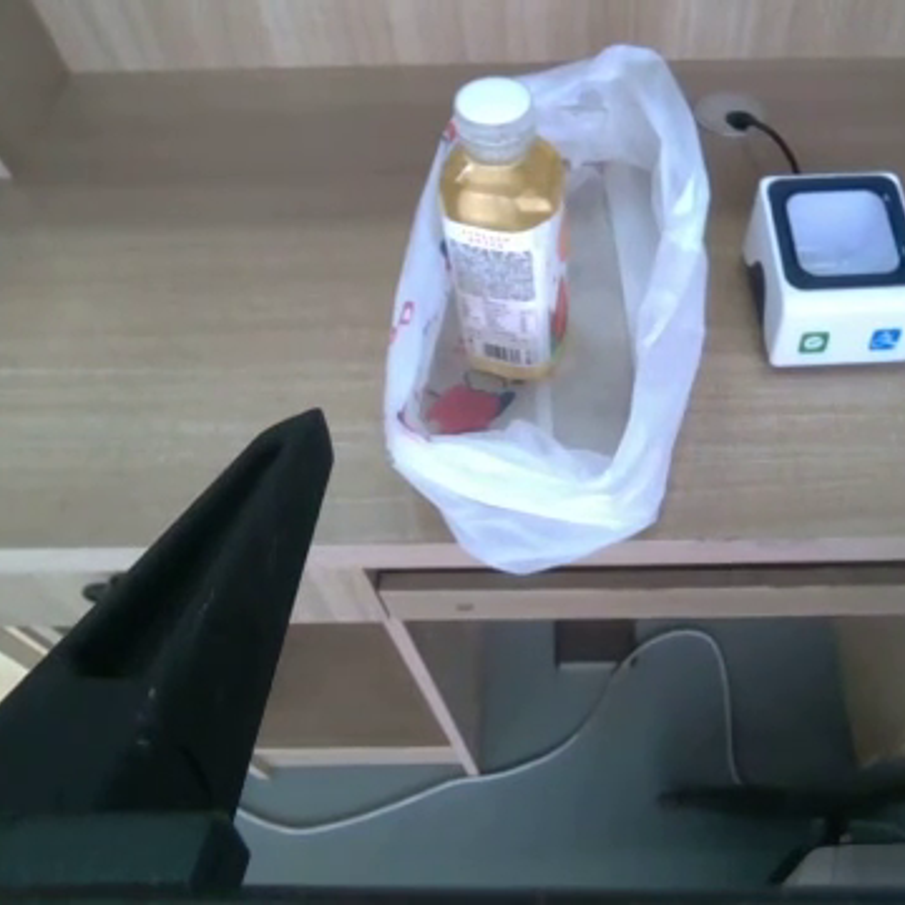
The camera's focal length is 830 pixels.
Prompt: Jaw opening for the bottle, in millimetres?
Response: 59

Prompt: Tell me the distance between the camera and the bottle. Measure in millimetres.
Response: 387

